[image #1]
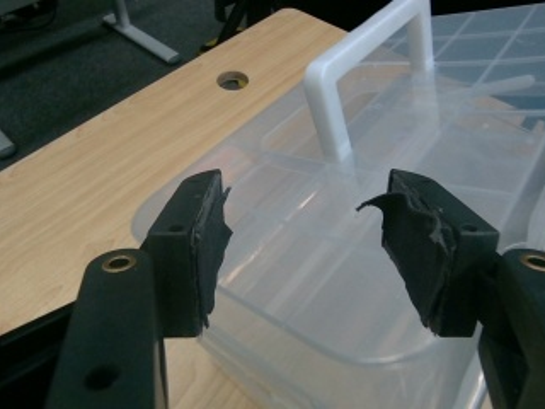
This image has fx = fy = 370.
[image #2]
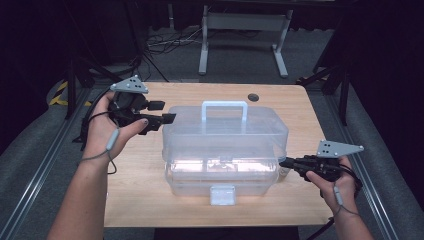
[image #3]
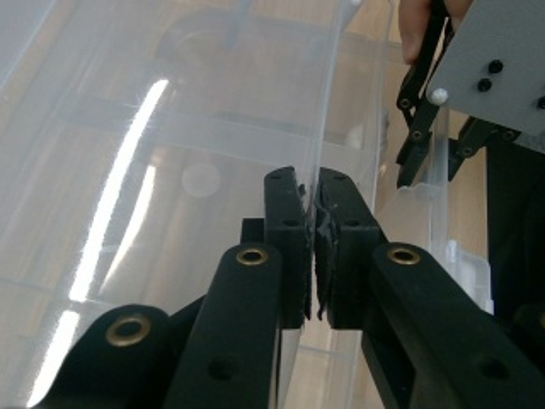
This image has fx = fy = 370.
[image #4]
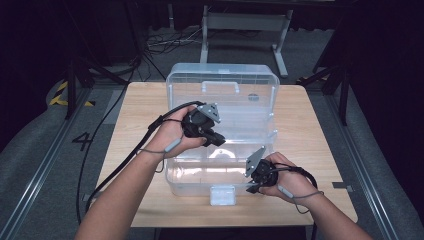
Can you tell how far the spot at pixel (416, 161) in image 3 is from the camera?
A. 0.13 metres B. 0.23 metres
B. 0.23 metres
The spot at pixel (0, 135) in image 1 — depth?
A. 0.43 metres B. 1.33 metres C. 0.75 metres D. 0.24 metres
B. 1.33 metres
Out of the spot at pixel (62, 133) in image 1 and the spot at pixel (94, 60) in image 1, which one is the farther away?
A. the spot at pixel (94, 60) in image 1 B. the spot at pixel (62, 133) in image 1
A. the spot at pixel (94, 60) in image 1
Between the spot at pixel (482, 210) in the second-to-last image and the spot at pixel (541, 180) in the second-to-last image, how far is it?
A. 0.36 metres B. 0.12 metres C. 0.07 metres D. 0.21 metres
B. 0.12 metres
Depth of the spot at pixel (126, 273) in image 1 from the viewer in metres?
0.07 metres
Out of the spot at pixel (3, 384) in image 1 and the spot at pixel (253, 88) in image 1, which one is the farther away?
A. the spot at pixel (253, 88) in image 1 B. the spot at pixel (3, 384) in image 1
A. the spot at pixel (253, 88) in image 1
